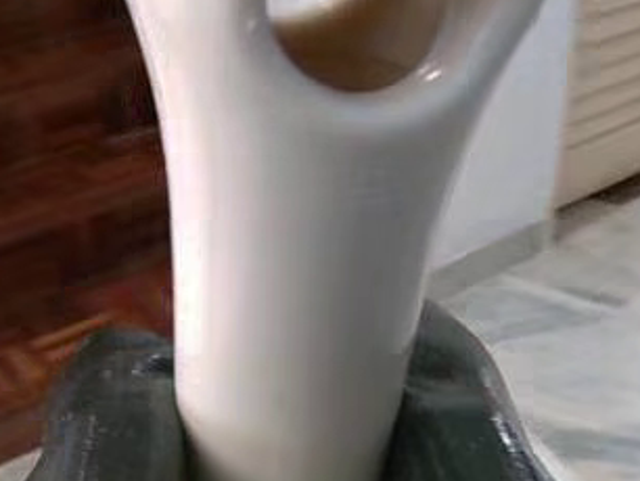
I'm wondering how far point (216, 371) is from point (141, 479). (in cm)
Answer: 1.1 centimetres.
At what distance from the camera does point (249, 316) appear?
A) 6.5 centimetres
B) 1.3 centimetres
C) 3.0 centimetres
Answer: A
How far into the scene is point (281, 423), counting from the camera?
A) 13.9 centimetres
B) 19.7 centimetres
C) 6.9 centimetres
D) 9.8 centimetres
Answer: C
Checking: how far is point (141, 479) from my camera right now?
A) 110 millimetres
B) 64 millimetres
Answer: B
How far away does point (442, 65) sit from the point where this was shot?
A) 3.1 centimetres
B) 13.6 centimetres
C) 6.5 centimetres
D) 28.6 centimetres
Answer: C
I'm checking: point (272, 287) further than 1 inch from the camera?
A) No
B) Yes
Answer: B
